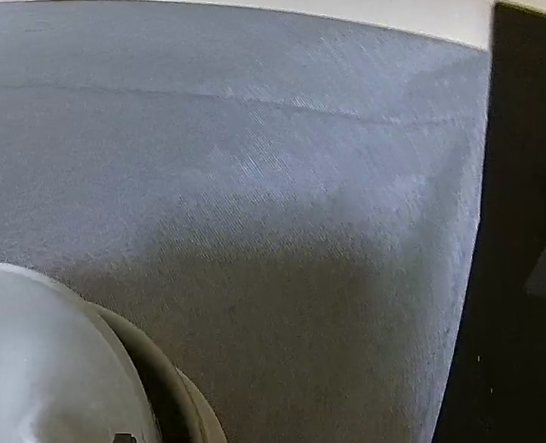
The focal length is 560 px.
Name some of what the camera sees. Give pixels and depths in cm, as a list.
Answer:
- bowl (0,356): 15.2 cm

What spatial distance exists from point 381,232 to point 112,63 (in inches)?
8.19

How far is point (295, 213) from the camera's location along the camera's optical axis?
11.02 inches

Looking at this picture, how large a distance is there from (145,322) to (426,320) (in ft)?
0.42

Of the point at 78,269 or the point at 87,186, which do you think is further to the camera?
the point at 87,186

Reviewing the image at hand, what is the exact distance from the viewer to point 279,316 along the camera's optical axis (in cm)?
25.0

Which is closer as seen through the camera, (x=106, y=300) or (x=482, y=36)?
(x=106, y=300)

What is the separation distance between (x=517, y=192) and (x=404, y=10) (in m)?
0.16

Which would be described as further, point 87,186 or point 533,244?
point 87,186

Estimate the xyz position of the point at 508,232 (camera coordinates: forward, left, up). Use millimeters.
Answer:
(268, -118, -1)

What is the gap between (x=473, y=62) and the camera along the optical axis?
1.064 feet

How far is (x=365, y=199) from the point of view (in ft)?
0.92

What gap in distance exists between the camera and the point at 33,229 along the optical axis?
0.29 meters

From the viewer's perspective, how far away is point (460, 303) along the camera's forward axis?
23.9 cm

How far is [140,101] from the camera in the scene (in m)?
0.33

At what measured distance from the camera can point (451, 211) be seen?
0.26 m

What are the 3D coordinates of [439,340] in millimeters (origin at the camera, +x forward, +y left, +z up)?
(236, -73, -48)
